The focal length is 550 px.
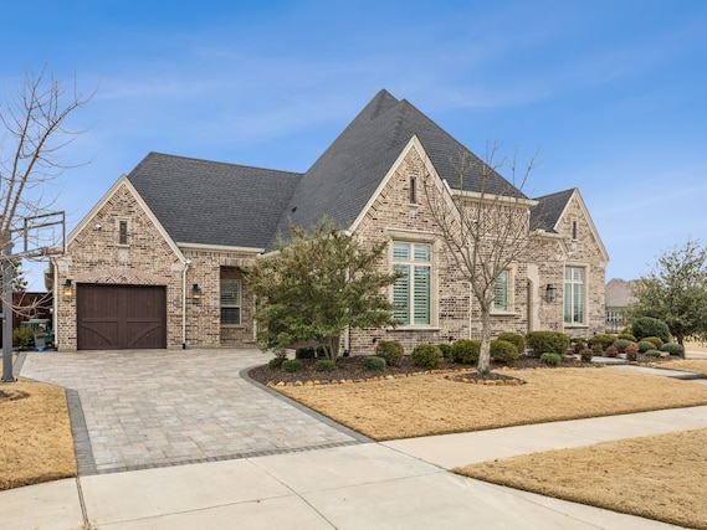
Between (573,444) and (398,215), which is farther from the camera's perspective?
(398,215)

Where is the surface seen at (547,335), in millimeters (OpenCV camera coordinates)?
(5908, 2160, 16863)

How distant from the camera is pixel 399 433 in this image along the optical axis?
8082 millimetres

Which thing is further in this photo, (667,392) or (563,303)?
(563,303)

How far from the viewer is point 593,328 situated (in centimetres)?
2519

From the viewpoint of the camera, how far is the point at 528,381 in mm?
12712

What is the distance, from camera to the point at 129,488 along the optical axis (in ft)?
18.0

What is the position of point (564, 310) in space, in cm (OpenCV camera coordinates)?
(940, 205, 2466)

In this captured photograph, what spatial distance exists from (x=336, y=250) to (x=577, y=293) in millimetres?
16299

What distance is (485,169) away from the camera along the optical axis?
16232 mm

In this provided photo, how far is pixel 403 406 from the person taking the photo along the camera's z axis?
31.9ft

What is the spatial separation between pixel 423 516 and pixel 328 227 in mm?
10602

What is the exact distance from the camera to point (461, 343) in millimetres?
14848

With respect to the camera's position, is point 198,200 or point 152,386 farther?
point 198,200

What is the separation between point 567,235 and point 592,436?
18.1 metres

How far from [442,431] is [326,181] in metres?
14.5

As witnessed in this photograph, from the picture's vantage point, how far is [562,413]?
9.89 m

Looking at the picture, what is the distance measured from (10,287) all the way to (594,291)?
2333 centimetres

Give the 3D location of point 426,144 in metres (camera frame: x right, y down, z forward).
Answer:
(2.61, -4.31, 19.58)

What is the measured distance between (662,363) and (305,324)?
1200 cm

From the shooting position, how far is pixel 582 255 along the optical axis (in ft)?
83.5

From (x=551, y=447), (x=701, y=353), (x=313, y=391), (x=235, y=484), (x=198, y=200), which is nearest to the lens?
(x=235, y=484)

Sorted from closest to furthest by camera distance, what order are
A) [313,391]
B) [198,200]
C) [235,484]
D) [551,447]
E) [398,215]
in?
[235,484] → [551,447] → [313,391] → [398,215] → [198,200]
